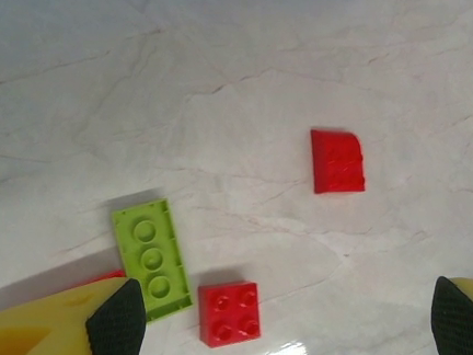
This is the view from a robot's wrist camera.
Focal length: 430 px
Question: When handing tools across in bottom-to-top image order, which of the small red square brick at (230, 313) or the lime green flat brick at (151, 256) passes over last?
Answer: the lime green flat brick

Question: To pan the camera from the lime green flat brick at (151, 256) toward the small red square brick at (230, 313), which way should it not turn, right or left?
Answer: left

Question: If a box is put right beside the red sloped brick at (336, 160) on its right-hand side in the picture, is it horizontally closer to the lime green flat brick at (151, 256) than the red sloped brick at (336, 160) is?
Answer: no

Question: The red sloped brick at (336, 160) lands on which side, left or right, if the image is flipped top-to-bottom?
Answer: right

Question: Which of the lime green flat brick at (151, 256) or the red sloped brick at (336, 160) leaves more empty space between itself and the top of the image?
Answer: the lime green flat brick

